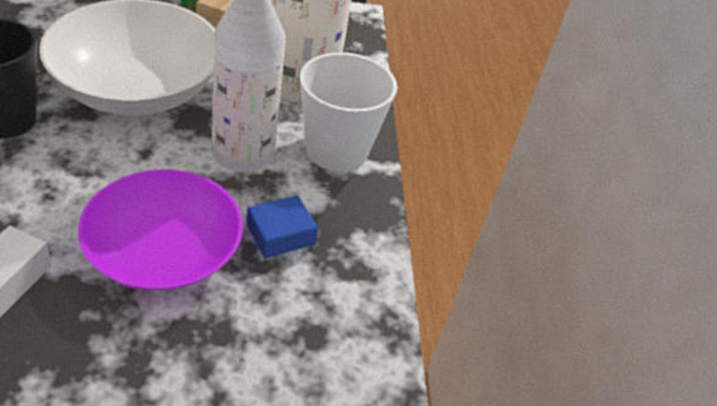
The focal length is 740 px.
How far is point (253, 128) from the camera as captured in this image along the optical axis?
673 millimetres

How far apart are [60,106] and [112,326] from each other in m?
0.280

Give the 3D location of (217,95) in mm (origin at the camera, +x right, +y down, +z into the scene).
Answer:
(-126, -97, 659)

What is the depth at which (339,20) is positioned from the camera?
735 mm

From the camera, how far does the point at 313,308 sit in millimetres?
610

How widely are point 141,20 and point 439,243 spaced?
119.7 cm

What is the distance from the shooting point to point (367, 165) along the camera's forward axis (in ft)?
2.439

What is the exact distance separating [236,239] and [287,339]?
93 mm

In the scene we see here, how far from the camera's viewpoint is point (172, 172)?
2.147ft

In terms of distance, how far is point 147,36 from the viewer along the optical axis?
0.808 meters

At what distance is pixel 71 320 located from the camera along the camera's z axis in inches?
22.30

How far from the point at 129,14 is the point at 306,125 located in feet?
0.848

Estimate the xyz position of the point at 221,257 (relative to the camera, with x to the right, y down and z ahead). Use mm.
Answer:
(-114, 45, 612)

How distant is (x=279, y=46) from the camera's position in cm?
62.8
